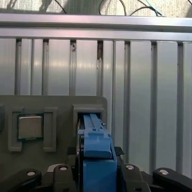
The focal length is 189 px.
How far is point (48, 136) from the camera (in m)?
0.256
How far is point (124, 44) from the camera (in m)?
0.279
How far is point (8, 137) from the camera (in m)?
0.263
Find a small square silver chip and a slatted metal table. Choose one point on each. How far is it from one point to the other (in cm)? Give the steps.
Small square silver chip: at (30, 127), depth: about 25.4 cm
Slatted metal table: at (168, 109), depth: about 27.8 cm
Difference in the image plane: about 20.0 cm
Depth difference = 27.8 - 25.4 = 2.4 cm
Straight-line distance = sqrt(difference in the image plane^2 + depth difference^2) = sqrt(20.0^2 + 2.4^2) = 20.1 cm
